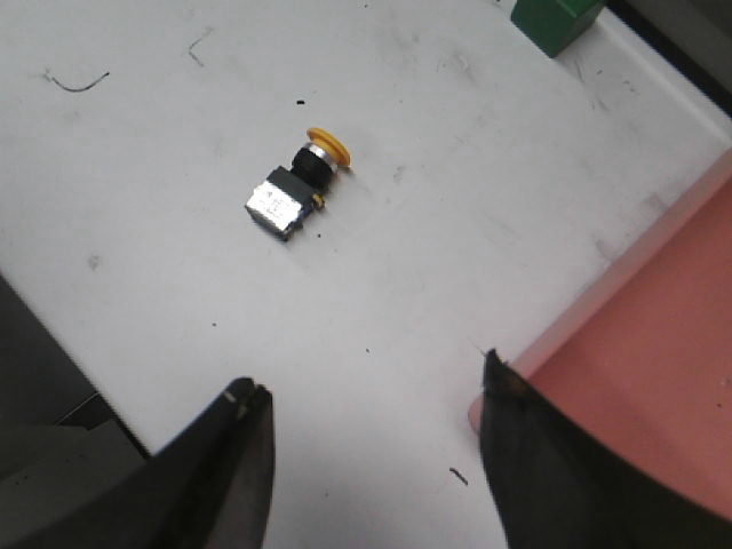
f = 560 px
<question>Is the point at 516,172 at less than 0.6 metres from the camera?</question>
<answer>Yes.</answer>
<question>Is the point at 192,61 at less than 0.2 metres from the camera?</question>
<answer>No.</answer>
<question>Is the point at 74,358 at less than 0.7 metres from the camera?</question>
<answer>Yes.</answer>
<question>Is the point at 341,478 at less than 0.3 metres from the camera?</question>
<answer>No.</answer>
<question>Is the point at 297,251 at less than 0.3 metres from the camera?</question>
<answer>No.</answer>
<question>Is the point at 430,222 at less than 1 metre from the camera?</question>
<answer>Yes.</answer>
